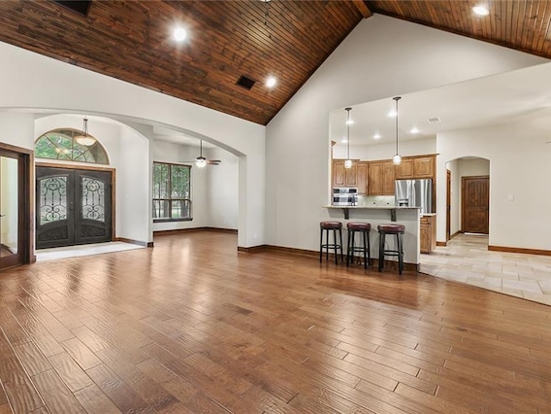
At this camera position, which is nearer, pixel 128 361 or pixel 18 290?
pixel 128 361

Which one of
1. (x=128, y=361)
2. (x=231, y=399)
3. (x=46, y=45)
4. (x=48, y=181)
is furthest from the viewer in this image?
(x=48, y=181)

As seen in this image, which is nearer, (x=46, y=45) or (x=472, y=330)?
(x=472, y=330)

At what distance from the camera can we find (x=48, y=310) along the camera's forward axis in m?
3.14

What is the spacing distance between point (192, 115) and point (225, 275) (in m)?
3.19

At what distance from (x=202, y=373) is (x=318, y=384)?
2.68 feet

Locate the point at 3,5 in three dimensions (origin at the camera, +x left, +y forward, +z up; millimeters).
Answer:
(2960, 3049, 2189)

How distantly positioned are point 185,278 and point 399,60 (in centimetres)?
525

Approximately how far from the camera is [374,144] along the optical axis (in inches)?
371

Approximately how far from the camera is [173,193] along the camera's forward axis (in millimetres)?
11091

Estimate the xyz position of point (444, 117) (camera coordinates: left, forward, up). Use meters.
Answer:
(-3.85, 6.48, 2.04)

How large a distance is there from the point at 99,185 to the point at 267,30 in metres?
6.53

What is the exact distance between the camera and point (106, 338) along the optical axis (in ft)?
8.18

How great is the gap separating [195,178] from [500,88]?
9.94m

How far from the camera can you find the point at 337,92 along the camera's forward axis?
5.92 meters

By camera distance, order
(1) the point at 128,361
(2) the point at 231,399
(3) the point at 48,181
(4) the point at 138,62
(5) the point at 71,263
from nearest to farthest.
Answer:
1. (2) the point at 231,399
2. (1) the point at 128,361
3. (4) the point at 138,62
4. (5) the point at 71,263
5. (3) the point at 48,181

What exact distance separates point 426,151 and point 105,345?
358 inches

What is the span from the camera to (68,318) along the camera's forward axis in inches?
115

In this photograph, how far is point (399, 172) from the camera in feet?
28.3

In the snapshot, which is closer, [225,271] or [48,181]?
[225,271]

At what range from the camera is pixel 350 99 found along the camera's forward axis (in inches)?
224

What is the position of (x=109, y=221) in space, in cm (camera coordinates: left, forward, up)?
(501, 848, -42)

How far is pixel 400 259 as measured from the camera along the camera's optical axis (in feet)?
16.1
